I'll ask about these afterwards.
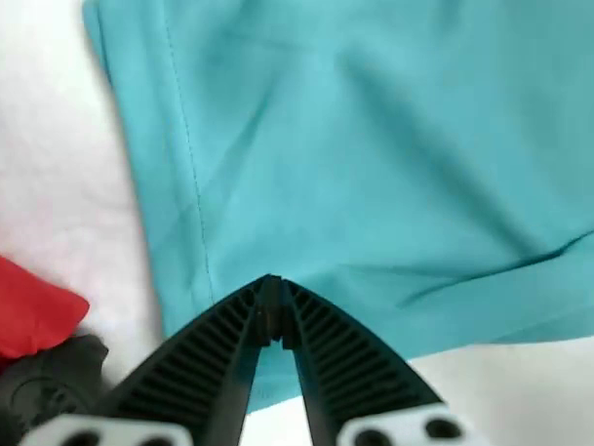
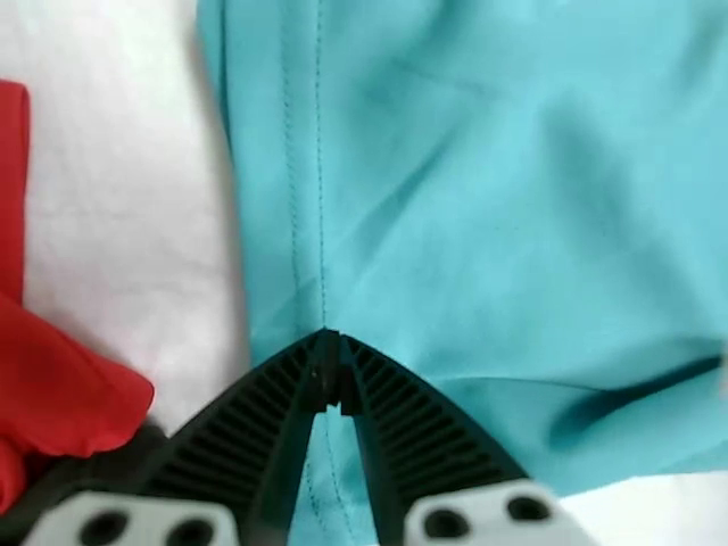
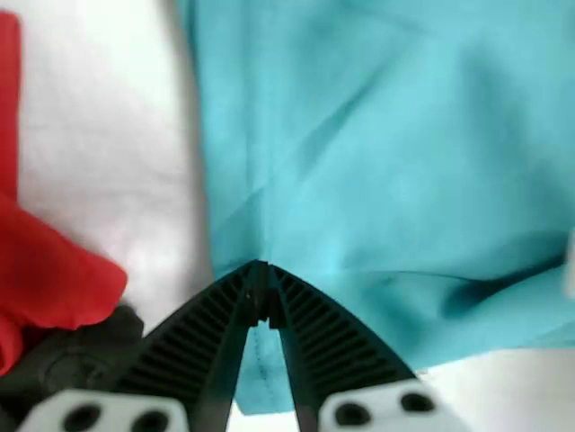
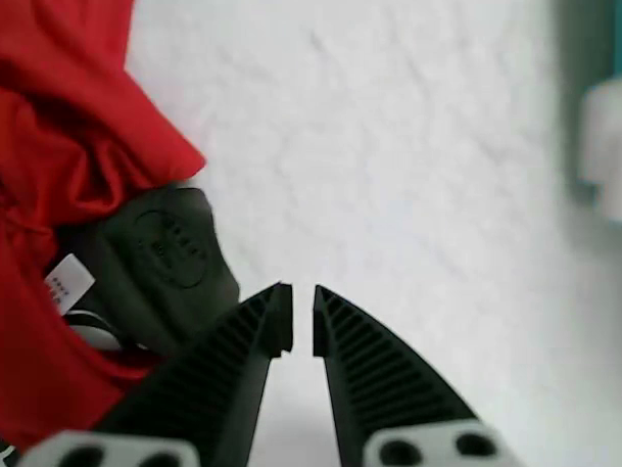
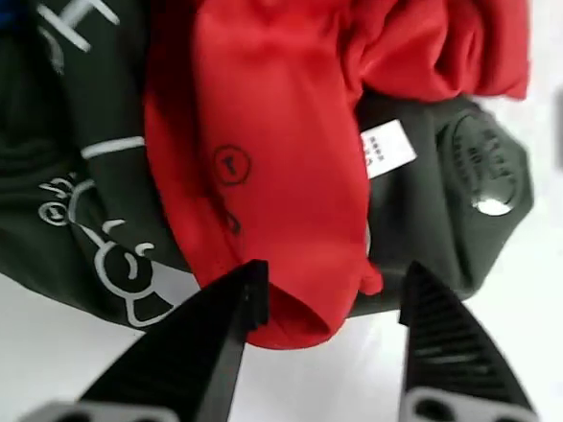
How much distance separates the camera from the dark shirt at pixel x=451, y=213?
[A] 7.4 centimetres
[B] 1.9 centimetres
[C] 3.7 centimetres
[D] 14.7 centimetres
[D]
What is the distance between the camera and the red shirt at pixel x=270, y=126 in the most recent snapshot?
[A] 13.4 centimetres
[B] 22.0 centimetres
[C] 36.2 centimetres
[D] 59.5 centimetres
[A]
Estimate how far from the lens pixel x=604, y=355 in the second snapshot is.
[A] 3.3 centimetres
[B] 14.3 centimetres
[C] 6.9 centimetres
[B]
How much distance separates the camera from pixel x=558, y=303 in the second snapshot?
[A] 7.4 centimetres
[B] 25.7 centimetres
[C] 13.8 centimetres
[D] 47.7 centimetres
[C]
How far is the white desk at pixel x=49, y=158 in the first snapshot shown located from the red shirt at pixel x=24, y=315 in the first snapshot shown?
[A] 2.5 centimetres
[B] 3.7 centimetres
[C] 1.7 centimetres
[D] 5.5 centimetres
[D]
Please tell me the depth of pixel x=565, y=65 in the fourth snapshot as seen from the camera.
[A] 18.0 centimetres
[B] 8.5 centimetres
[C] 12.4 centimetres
[A]
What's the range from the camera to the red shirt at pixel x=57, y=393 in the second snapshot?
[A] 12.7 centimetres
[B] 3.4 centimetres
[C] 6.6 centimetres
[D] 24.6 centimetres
[A]
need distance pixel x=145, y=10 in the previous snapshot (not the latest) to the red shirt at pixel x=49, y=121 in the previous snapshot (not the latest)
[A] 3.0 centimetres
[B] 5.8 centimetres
[B]
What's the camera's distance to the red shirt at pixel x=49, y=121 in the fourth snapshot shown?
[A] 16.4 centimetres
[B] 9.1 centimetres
[A]
